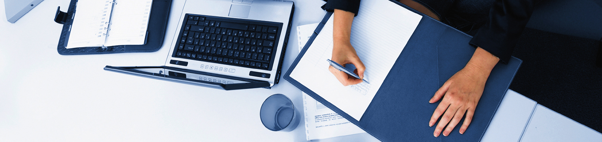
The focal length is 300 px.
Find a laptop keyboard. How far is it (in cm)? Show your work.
Pixel: (228, 41)
Endpoints: (179, 38), (276, 45)
Size in pixels = sqrt((276 - 179)**2 + (45 - 38)**2) = 97 px
Actual size ~ 30.9 cm
Depth = focal length * actual size / size in pixels = 300 * 30.9 / 97 = 95.6 cm
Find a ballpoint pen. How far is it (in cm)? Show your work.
Pixel: (344, 69)
Endpoints: (326, 60), (369, 83)
Size in pixels = sqrt((369 - 326)**2 + (83 - 60)**2) = 49 px
Actual size ~ 12.0 cm
Depth = focal length * actual size / size in pixels = 300 * 12.0 / 49 = 73.5 cm
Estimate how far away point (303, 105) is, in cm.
87.5
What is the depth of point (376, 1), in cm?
86.1
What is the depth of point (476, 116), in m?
0.718
